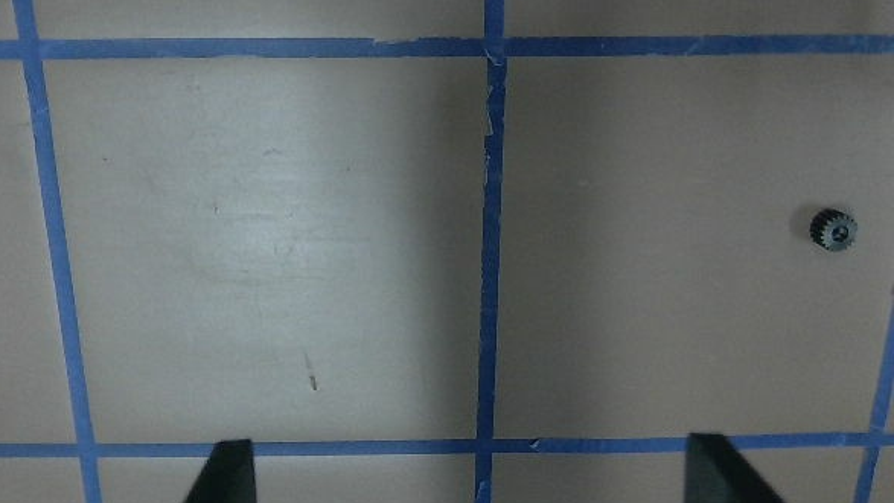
- Could you tell me how far to the left or right the small toothed gear at (x=830, y=229) is from the fingers in metres? Format: JSON Positive means right.
- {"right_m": 0.22}
- Still short of the small toothed gear at (x=830, y=229) after the jaws advance 0.6 meters straight ahead? Format: JSON
- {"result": false}
